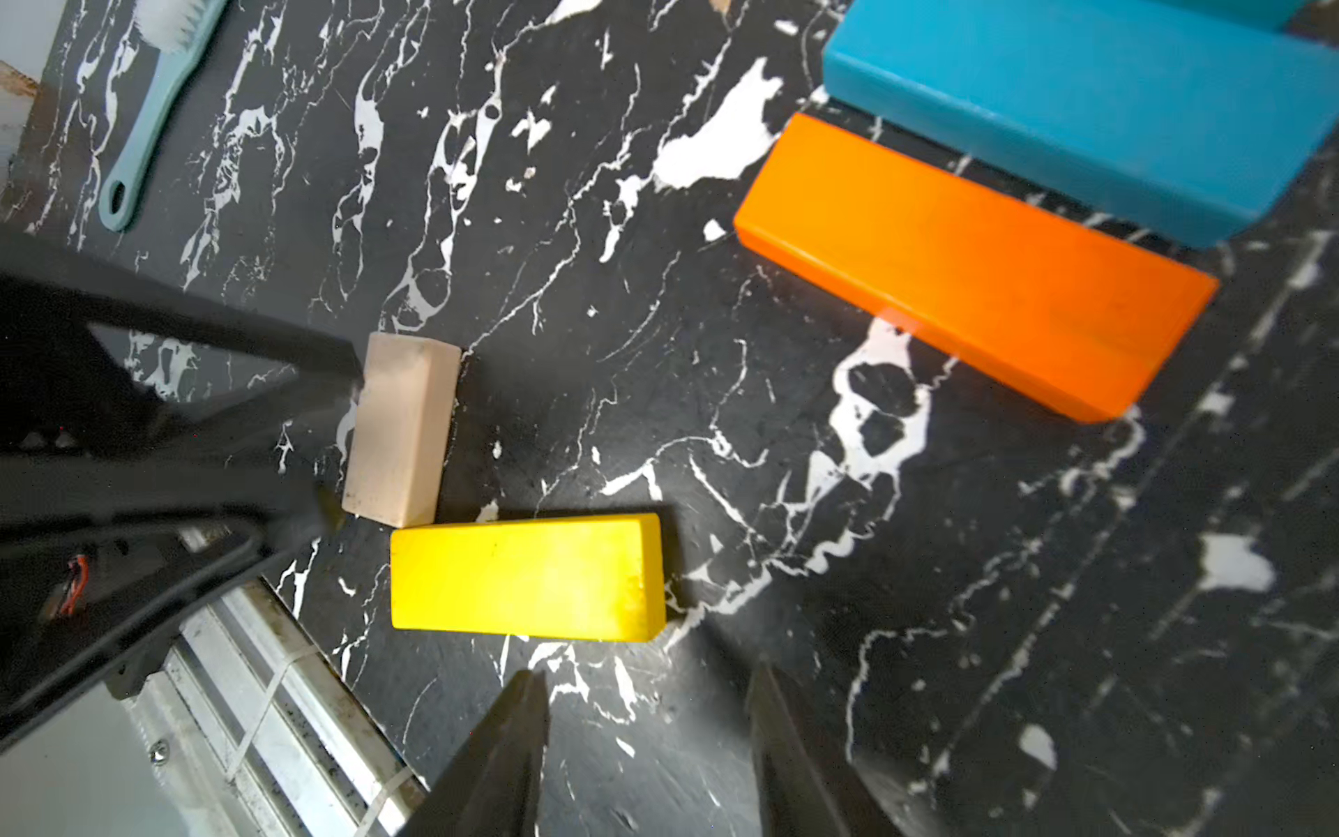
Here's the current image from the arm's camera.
Jaw opening for the wood block at (411,370)?
Options: 2.4 in | 1.2 in
1.2 in
The orange bar at (1062,309) is how far from the pale teal brush at (160,27)?
Options: 15.2 in | 36.9 in | 23.7 in
15.2 in
